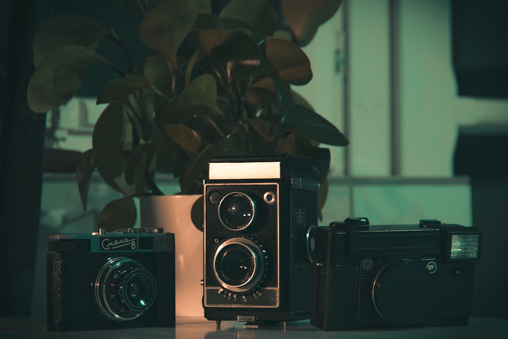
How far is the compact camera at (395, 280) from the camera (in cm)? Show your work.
Edge pixels: (314, 274), (474, 274)
Actual size ≈ 12.0 cm
Size in pixels = 474 − 314 = 160 px
Focal length ≈ 1160 px
Depth = focal length × actual size ÷ size in pixels = 1160 × 12.0 ÷ 160 = 87.0 cm
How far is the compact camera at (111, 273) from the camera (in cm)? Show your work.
Edge pixels: (47, 279), (175, 279)
Actual size ≈ 9.7 cm
Size in pixels = 175 − 47 = 128 px
Depth = focal length × actual size ÷ size in pixels = 1160 × 9.7 ÷ 128 = 87.9 cm
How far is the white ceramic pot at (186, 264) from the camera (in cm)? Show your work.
Edge pixels: (176, 195), (176, 316)
Actual size ≈ 10.0 cm
Size in pixels = 316 − 195 = 121 px
Depth = focal length × actual size ÷ size in pixels = 1160 × 10.0 ÷ 121 = 95.9 cm
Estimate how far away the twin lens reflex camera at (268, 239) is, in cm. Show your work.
Edge pixels: (261, 157), (261, 323)
Actual size ≈ 12.4 cm
Size in pixels = 323 − 157 = 166 px
Depth = focal length × actual size ÷ size in pixels = 1160 × 12.4 ÷ 166 = 86.7 cm
